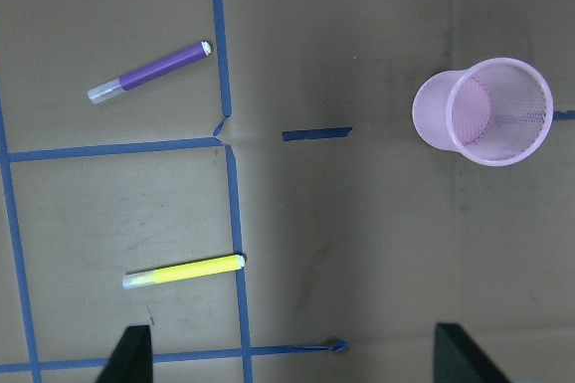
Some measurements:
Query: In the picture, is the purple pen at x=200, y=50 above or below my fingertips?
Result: above
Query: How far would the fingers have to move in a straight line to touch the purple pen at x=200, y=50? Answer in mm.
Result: 356
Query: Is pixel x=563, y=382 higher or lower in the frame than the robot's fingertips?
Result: lower
